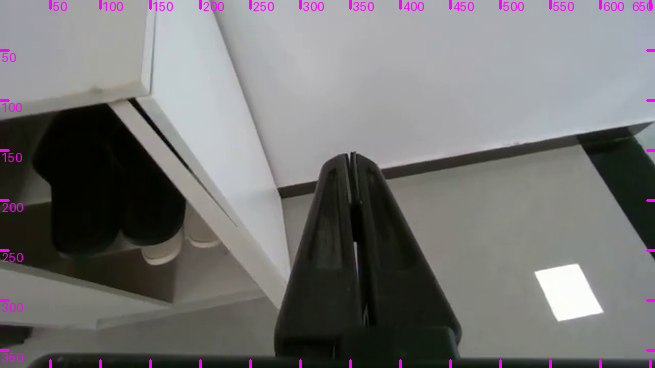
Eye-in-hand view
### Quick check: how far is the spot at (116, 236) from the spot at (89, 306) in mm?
383 mm

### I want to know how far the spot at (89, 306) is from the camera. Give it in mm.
672 mm

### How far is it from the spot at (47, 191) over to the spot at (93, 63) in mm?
331 mm

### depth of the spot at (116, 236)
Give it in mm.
416 mm

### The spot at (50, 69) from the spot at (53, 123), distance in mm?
271 mm

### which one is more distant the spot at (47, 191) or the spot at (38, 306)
the spot at (38, 306)

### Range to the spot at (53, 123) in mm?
437 mm

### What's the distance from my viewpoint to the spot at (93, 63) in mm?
226 mm

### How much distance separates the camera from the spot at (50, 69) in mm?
227 mm

